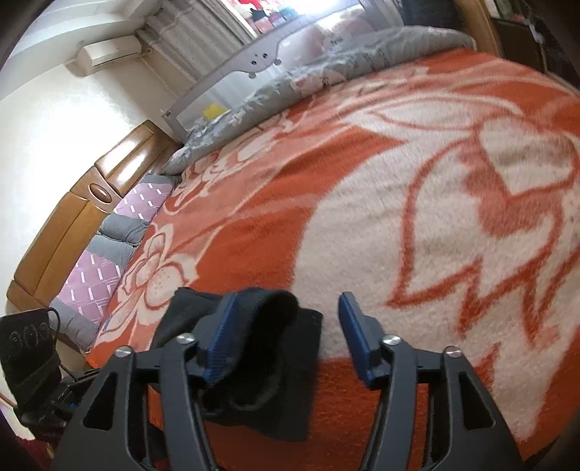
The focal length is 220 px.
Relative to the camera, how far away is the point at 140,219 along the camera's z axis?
110.3 centimetres

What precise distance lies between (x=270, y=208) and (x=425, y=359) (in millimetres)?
384

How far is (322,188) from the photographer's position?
372 mm

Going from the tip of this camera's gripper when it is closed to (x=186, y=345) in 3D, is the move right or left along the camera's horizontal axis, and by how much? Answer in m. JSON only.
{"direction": "left", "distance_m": 0.040}

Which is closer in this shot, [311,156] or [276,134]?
[311,156]

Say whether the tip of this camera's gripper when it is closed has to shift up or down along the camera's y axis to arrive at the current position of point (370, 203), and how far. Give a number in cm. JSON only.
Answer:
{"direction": "up", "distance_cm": 8.7}

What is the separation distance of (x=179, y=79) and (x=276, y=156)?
2.462m

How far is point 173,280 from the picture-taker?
506mm

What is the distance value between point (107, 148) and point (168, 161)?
55.3 centimetres

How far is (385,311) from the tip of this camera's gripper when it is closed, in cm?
10.9

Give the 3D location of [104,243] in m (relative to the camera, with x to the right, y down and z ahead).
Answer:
(-1.041, 0.016, 0.948)

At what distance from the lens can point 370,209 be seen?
28.0 centimetres

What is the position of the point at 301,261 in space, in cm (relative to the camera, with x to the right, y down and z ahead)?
(1.6, 2.8, 29.4)

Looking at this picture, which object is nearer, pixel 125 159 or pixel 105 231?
pixel 105 231

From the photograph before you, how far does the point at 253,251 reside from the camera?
0.371 meters

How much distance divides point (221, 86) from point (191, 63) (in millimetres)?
1006

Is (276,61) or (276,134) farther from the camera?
(276,61)

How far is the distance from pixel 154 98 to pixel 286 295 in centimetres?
259.5

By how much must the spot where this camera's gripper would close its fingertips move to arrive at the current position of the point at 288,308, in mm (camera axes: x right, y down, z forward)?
(-2, 16, 38)

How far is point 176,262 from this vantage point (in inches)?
21.92

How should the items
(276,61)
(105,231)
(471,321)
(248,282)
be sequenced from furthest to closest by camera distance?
1. (276,61)
2. (105,231)
3. (248,282)
4. (471,321)

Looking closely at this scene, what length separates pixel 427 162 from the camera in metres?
0.266

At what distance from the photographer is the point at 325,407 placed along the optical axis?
15.6 centimetres

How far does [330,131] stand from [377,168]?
24.2cm

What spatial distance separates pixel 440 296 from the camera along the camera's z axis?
16.1 centimetres

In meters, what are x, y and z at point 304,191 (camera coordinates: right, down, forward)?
(0.029, -0.088, 0.397)

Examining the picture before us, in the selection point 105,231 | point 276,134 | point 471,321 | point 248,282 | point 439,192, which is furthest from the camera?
point 105,231
